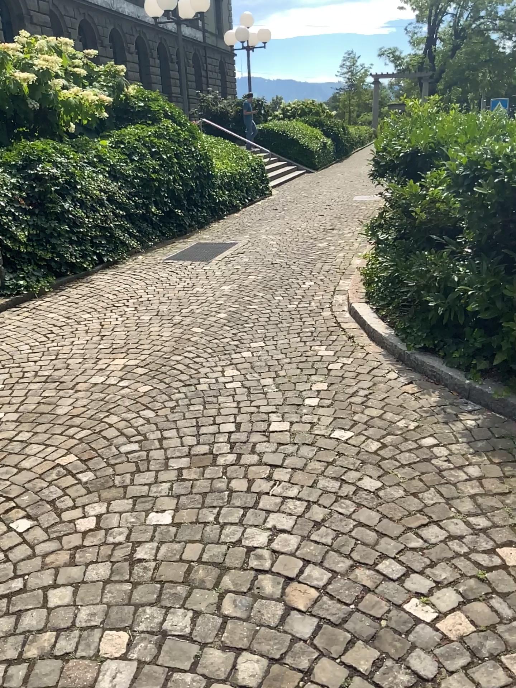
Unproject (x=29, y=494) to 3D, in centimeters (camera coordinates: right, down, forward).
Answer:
(-98, 68, 247)

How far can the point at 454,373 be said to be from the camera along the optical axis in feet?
10.8

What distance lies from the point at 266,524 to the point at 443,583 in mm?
667

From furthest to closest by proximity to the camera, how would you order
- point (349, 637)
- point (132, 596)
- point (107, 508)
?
point (107, 508) → point (132, 596) → point (349, 637)

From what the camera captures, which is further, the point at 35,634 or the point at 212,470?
the point at 212,470

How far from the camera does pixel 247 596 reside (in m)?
1.85

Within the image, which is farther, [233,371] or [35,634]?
[233,371]

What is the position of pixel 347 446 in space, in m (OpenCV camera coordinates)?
(0.43, 0.52, 2.73)

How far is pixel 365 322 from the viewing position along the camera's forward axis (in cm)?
438

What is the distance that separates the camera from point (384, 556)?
2.00 meters

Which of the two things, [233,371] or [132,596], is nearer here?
[132,596]

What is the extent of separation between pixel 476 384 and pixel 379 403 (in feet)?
1.84

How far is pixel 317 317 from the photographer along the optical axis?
15.3 ft

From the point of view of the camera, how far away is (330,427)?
9.57 ft

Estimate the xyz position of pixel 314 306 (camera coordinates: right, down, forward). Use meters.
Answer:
(0.49, -0.26, 4.91)

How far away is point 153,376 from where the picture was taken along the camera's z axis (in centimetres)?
367

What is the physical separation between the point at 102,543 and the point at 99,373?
1756 millimetres

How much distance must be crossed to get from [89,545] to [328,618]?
937mm

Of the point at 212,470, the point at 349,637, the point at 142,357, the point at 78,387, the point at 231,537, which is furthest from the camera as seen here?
the point at 142,357

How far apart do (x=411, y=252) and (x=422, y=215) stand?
32 centimetres

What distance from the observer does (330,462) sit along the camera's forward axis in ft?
8.53

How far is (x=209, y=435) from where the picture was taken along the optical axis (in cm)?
290

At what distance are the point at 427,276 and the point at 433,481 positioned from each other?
1568 millimetres
